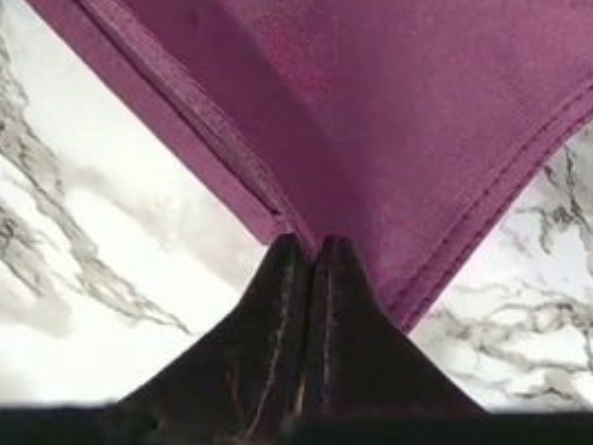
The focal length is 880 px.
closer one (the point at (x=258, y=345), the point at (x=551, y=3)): point at (x=258, y=345)
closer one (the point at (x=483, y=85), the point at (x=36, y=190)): point at (x=483, y=85)
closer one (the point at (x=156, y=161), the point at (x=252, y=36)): point at (x=252, y=36)
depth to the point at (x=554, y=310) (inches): 8.8
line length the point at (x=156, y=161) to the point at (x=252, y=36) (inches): 1.9
